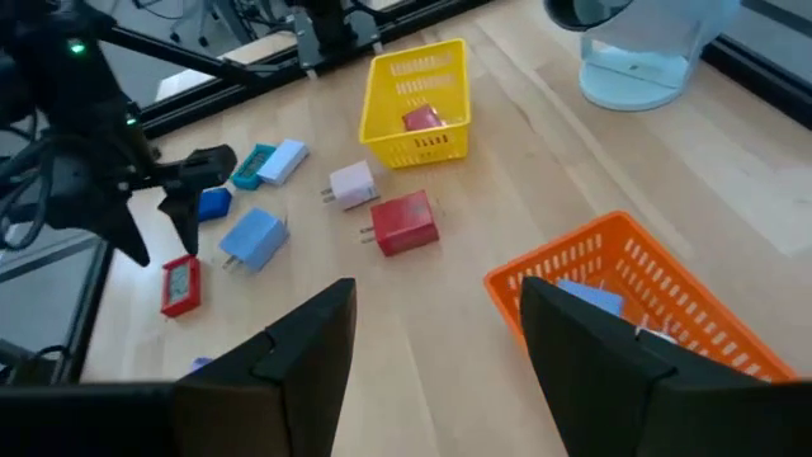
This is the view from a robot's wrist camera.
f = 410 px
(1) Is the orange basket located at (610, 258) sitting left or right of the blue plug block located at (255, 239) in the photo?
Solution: Right
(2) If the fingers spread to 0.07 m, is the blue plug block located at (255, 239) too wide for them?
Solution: No
